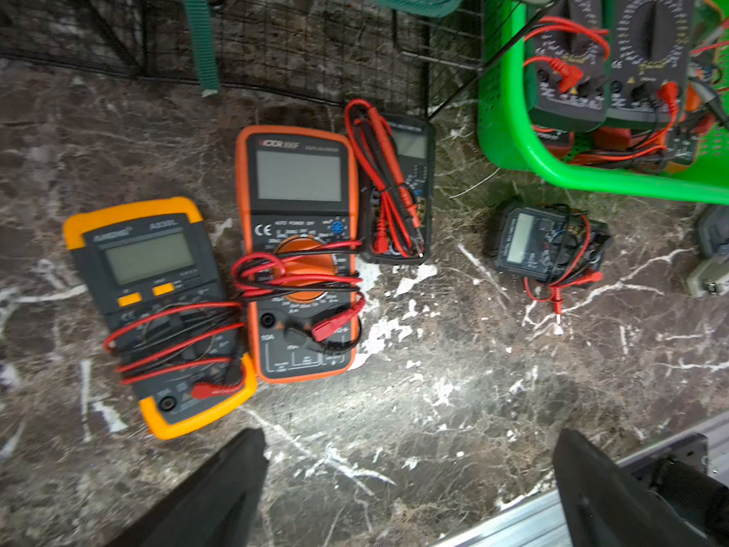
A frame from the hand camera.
From the yellow multimeter at (141, 251) to the black multimeter at (411, 131): what is the 3D move in camera-relative left/right, up/down and forward/back? Roughly is fine.
17 cm to the right, 10 cm up, 6 cm forward.
From the black multimeter at (411, 131), which vertical direction in the image leads to the orange multimeter at (296, 280)? Say up or down.
Down.
Going by the photo, to move the black multimeter at (411, 131) to where the orange multimeter at (296, 280) is, would you go right or left?
Left.
Check this for me: is the orange multimeter at (296, 280) narrower than 10 cm? (Y/N)
Y.
